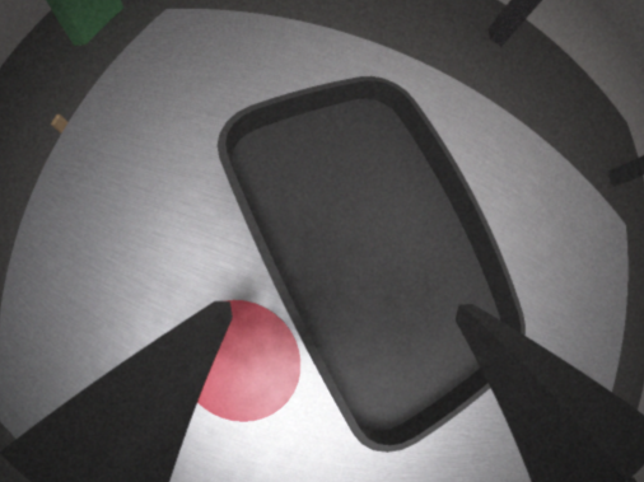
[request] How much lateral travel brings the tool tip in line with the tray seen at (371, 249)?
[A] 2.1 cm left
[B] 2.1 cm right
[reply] B
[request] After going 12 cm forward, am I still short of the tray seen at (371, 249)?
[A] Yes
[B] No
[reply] B
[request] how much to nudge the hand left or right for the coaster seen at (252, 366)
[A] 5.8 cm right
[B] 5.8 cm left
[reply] B
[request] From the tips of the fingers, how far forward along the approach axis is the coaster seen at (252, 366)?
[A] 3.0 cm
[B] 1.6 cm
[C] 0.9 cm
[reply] A
